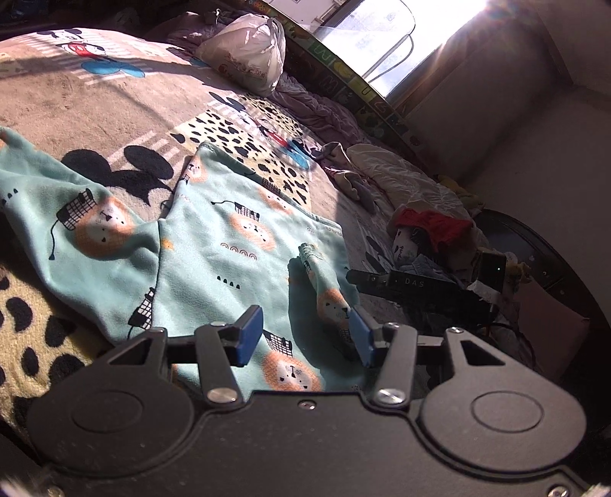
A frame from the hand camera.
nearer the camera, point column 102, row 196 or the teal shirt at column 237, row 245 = point column 102, row 196
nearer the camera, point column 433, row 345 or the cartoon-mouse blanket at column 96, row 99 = point column 433, row 345
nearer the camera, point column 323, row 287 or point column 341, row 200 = point column 323, row 287
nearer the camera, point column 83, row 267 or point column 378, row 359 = point column 378, row 359
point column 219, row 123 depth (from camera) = 22.5 in
